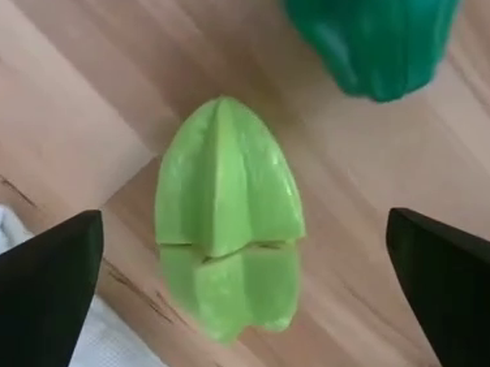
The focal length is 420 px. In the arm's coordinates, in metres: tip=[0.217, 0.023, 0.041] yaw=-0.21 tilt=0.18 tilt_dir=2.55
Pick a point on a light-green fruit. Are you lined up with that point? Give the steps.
Light-green fruit: pixel (228, 219)
Where the gripper would land: (256, 194)
Offset right in the picture ~ -0.008 m
Offset up in the picture ~ -0.006 m
Picture right, in the arm's axes = (cos(yaw), sin(yaw)) = (cos(-0.21), sin(-0.21)) = (0.978, -0.208)
Picture up, in the arm's axes = (-sin(yaw), cos(yaw)) = (0.208, 0.978)
Move = offset right * picture right + offset up * picture up = -0.008 * (0.978, -0.208) + (-0.006) * (0.208, 0.978) = (-0.009, -0.004) m
Target = tip + move = (0.217, 0.023) + (-0.009, -0.004) = (0.208, 0.019) m
Length of the move = sqrt((-0.009)**2 + (-0.004)**2) = 0.010 m
Lined up (within 0.02 m)? 0.010 < 0.02, so yes
